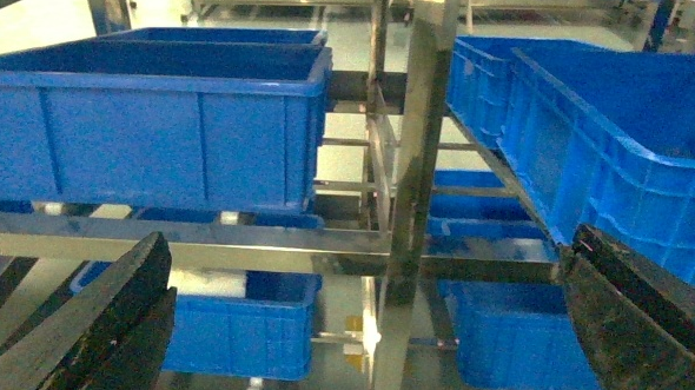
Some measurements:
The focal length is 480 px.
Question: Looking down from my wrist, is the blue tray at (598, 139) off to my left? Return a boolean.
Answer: false

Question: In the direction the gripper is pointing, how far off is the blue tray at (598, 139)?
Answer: roughly 12.5 in

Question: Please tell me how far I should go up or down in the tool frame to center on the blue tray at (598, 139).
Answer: down: 6.4 in

